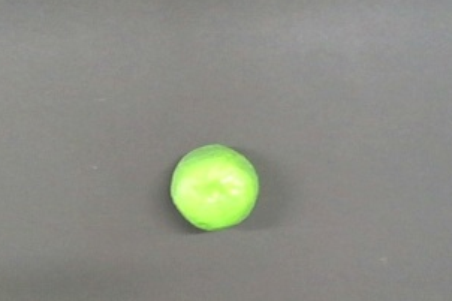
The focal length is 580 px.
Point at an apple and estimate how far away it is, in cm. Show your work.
Position in the image: (214, 186)
Edges: (183, 218), (245, 156)
Apparent size = √((245 - 183)² + (218 - 156)²) = 88 px
True size ≈ 7.3 cm
Depth = focal length · true size / apparent size = 580 · 7.3 / 88 = 48.1 cm
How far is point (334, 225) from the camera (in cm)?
55.8
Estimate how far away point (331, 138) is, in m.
0.542
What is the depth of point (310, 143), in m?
0.543
